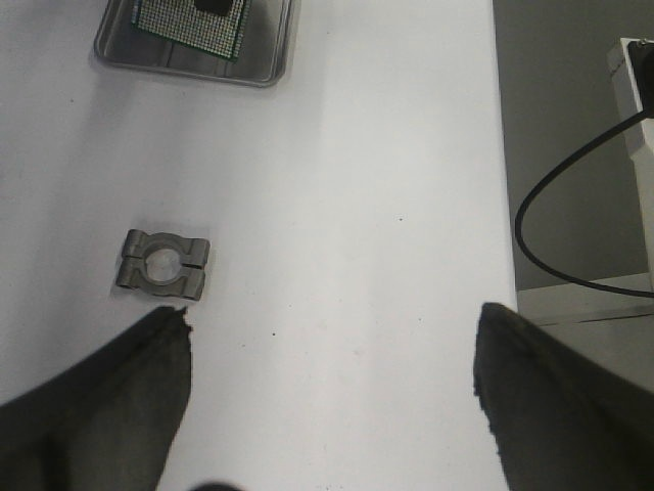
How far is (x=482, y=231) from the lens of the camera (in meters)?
0.37

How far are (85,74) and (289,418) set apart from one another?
0.955 ft

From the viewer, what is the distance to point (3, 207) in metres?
0.34

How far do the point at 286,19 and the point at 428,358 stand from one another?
29.2 cm

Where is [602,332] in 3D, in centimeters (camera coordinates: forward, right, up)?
(67.7, 36.8, -14.8)

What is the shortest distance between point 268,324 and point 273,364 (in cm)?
2.5

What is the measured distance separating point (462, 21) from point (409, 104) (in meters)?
0.10

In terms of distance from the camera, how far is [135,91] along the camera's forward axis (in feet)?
1.25

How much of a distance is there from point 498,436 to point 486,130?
33.2 cm

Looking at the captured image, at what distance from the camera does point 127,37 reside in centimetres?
39.6

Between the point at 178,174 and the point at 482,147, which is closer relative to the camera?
the point at 178,174

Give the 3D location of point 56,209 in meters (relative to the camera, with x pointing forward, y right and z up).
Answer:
(0.338, -0.181, 0.009)

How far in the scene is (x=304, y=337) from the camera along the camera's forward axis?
1.059 ft

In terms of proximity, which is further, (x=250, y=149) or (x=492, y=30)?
(x=492, y=30)

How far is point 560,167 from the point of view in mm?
402

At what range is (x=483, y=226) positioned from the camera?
14.47 inches

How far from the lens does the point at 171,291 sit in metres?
0.32

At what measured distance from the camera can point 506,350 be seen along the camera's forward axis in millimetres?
99

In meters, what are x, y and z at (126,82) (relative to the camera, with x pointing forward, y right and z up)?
(0.383, -0.153, 0.106)

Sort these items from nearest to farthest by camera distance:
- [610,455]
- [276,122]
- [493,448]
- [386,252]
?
[610,455]
[493,448]
[386,252]
[276,122]

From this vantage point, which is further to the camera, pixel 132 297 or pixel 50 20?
pixel 50 20

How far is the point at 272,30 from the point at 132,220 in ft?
0.64

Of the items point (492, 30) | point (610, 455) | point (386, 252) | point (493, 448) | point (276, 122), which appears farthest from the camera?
point (492, 30)
